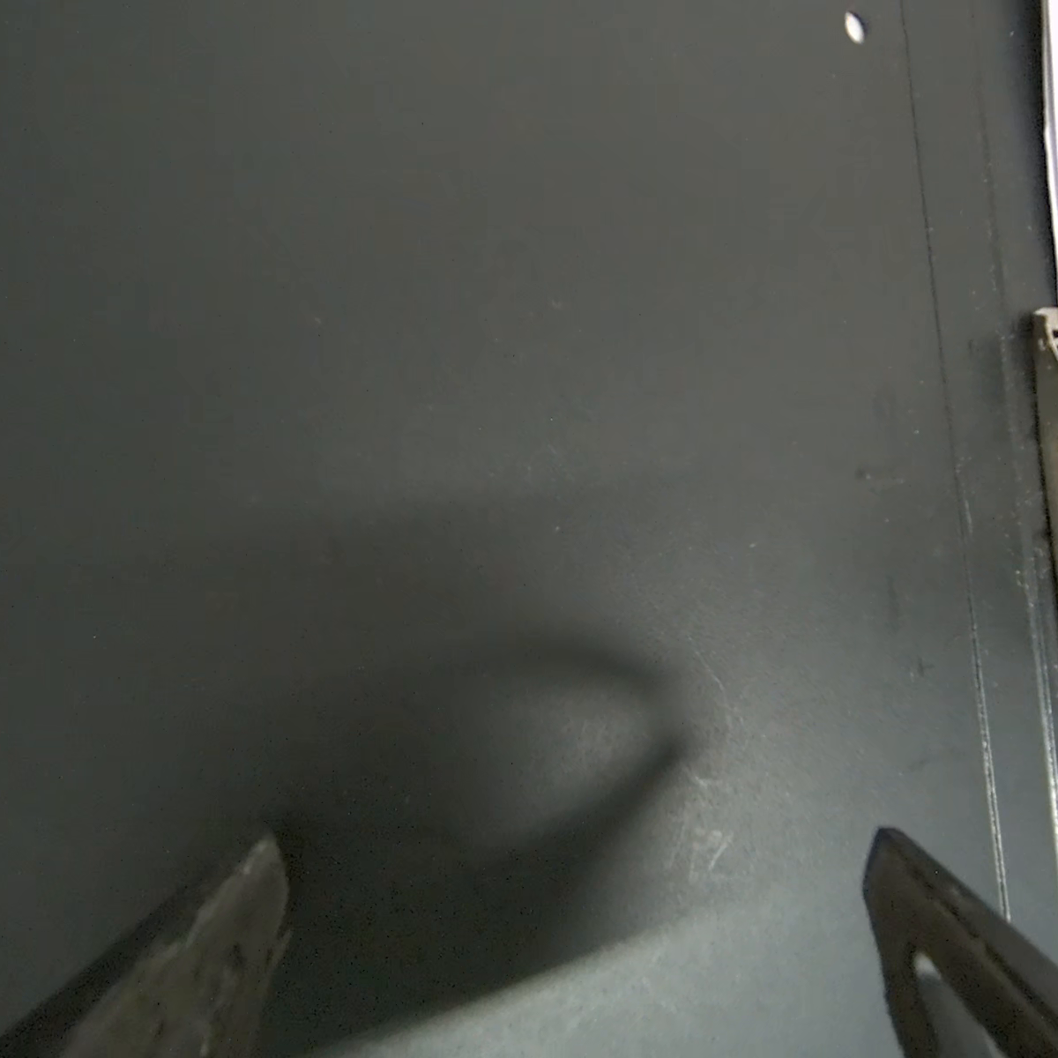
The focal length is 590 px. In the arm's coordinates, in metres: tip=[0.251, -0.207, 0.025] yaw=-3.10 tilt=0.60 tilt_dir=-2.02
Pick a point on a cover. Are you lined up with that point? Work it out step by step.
Cover: at (365, 368)
Where the gripper would land if it went straight down: (537, 828)
Gap right in the picture ≈ -0.032 m
Gap up in the picture ≈ 0.076 m
Picture right, in the arm's axes = (cos(yaw), sin(yaw)) = (cos(-3.10), sin(-3.10)) = (-0.999, -0.042)
Picture up, in the arm's axes = (-sin(yaw), cos(yaw)) = (0.042, -0.999)
Move = gap right × picture right + gap up × picture up = -0.032 × (-0.999, -0.042) + 0.076 × (0.042, -0.999) = (0.035, -0.075) m
Target = tip + move = (0.251, -0.207) + (0.035, -0.075) = (0.286, -0.282) m
Length of the move = √(0.035² + (-0.075)²) = 0.083 m
Lined up (within 0.02 m)? 0.083 ≥ 0.02, so no
